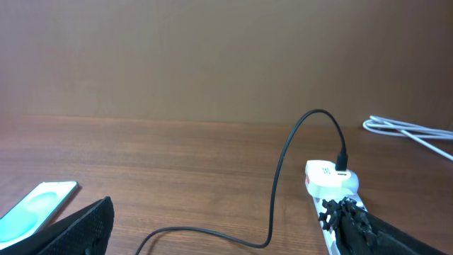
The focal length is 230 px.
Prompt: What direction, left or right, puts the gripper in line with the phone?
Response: left

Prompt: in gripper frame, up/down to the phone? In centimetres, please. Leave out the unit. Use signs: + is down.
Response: 17.7

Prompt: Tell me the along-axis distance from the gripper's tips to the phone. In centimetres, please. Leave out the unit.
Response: 16.5

